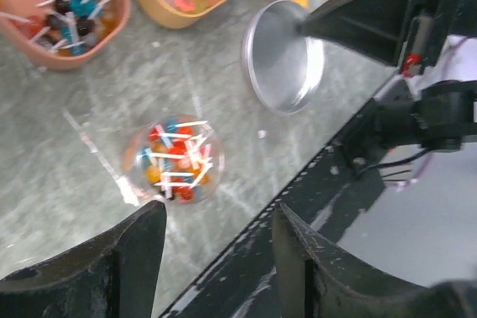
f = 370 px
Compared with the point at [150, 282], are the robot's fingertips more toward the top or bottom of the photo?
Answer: top
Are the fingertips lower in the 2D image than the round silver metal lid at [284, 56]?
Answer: yep
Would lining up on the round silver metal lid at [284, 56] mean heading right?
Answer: yep
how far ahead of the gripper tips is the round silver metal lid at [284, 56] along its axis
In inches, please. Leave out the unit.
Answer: 6.5
